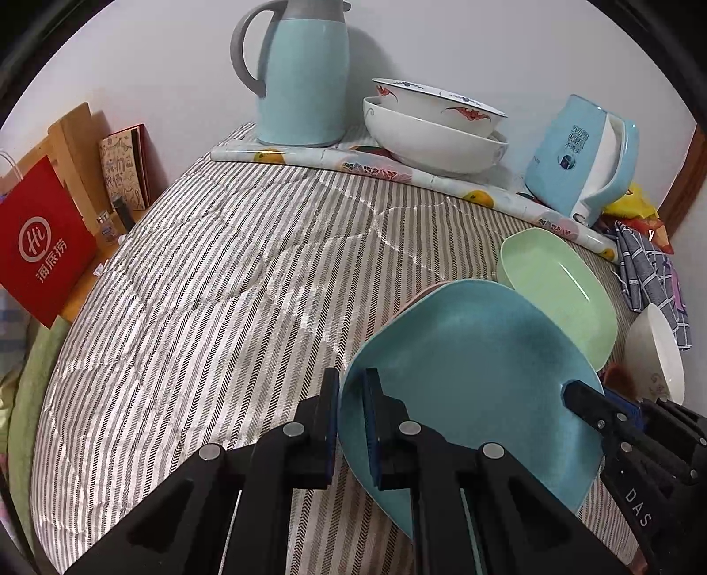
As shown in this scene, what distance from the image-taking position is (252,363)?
6.13 inches

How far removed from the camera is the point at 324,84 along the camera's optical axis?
0.801ft

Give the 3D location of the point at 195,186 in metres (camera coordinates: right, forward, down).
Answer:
(-0.175, 0.251, -0.138)

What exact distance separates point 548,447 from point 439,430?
7.6 centimetres

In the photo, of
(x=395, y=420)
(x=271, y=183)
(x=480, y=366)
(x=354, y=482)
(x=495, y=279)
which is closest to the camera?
(x=395, y=420)

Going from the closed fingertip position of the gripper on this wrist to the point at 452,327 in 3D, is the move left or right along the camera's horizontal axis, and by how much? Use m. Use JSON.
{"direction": "right", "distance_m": 0.060}

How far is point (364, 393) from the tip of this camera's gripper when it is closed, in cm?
2.6

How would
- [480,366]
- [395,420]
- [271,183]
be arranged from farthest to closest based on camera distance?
[271,183]
[480,366]
[395,420]

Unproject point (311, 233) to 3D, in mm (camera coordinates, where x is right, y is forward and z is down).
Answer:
(-32, 220, -62)

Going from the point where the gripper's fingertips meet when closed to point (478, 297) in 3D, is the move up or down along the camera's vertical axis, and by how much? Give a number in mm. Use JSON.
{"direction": "up", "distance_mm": 41}

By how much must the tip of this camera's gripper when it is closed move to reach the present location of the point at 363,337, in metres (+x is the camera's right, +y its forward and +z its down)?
(0.009, 0.043, -0.016)

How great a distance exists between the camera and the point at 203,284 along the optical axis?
0.184 meters

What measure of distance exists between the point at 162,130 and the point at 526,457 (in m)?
0.744

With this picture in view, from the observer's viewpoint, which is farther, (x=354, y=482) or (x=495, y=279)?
(x=495, y=279)

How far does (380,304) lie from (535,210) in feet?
0.809

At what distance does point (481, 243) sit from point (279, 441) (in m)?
0.246

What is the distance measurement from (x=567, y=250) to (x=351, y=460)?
0.952 ft

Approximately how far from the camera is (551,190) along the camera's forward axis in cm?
28.9

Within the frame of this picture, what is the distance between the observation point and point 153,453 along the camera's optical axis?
0.114 m

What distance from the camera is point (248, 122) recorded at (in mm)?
364

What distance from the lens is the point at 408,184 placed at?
275 mm

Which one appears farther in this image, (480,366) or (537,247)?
(537,247)

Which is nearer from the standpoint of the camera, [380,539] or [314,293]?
[380,539]

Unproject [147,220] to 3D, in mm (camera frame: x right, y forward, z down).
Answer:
(-213, 218, -92)

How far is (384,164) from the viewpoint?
266mm

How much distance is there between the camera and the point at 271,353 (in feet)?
0.527

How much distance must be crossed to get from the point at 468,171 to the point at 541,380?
0.237 m
